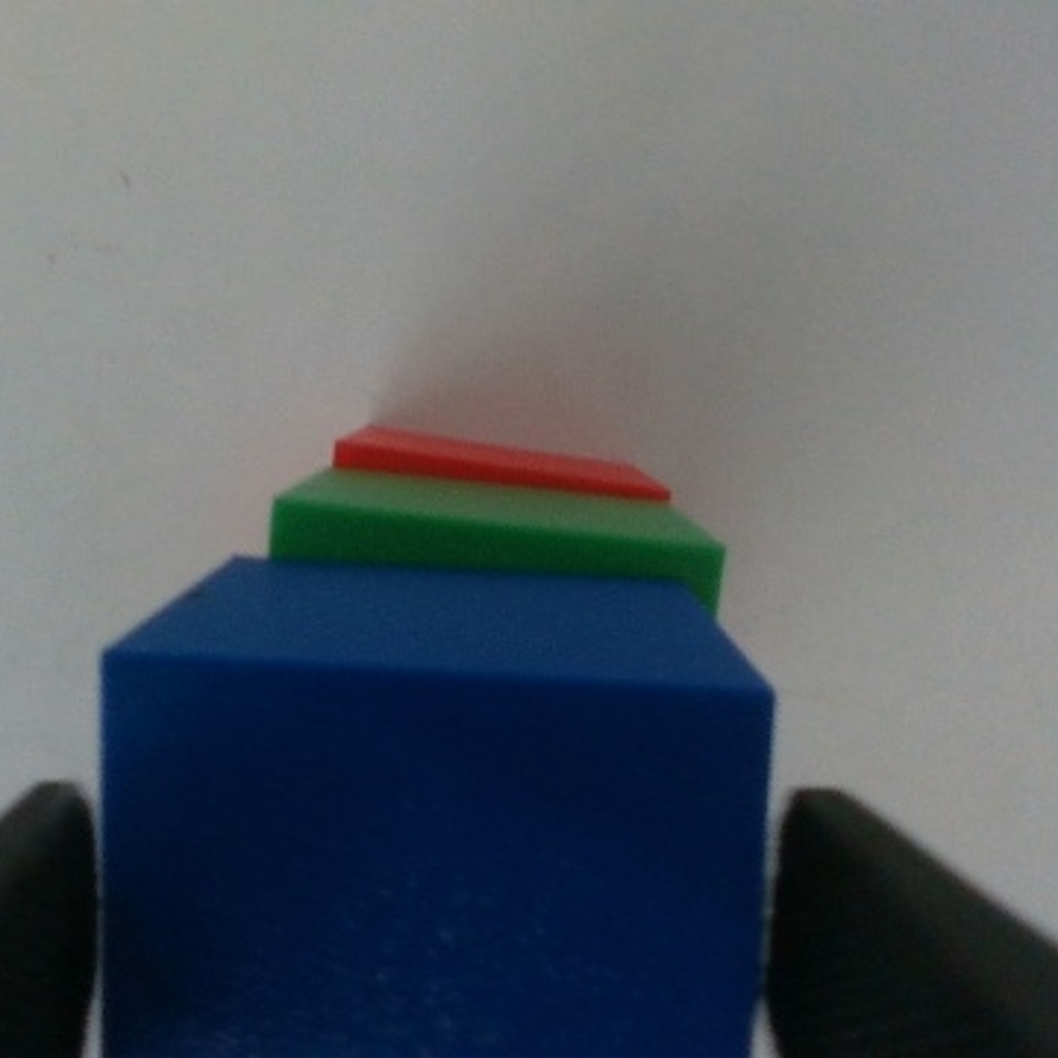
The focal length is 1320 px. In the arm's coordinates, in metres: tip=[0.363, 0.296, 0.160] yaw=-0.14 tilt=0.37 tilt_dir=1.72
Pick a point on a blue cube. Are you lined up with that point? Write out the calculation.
Blue cube: at (433, 803)
Going straight down, the gripper lands at: (420, 894)
Error right in the image: about 0.002 m
Error up in the image: about 0.010 m
Image right, in the arm's axes = (cos(yaw), sin(yaw)) = (cos(-0.14), sin(-0.14)) = (0.990, -0.140)
Image up, in the arm's axes = (-sin(yaw), cos(yaw)) = (0.140, 0.990)
Move = error right * image right + error up * image up = 0.002 * (0.990, -0.140) + 0.010 * (0.140, 0.990) = (0.003, 0.010) m
Target = tip + move = (0.363, 0.296) + (0.003, 0.010) = (0.366, 0.306) m
Length of the move = sqrt(0.003^2 + 0.010^2) = 0.010 m
Lined up (within 0.02 m)? 0.010 < 0.02, so yes
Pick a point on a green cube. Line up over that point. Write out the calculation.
Green cube: at (354, 515)
Going straight down, the gripper lands at: (420, 894)
Error right in the image: about -0.011 m
Error up in the image: about 0.035 m
Image right, in the arm's axes = (cos(yaw), sin(yaw)) = (cos(-0.14), sin(-0.14)) = (0.990, -0.140)
Image up, in the arm's axes = (-sin(yaw), cos(yaw)) = (0.140, 0.990)
Move = error right * image right + error up * image up = -0.011 * (0.990, -0.140) + 0.035 * (0.140, 0.990) = (-0.006, 0.036) m
Target = tip + move = (0.363, 0.296) + (-0.006, 0.036) = (0.357, 0.332) m
Length of the move = sqrt((-0.006)^2 + 0.036^2) = 0.036 m
Lined up to begin with (within 0.02 m)? 0.036 >= 0.02, so no
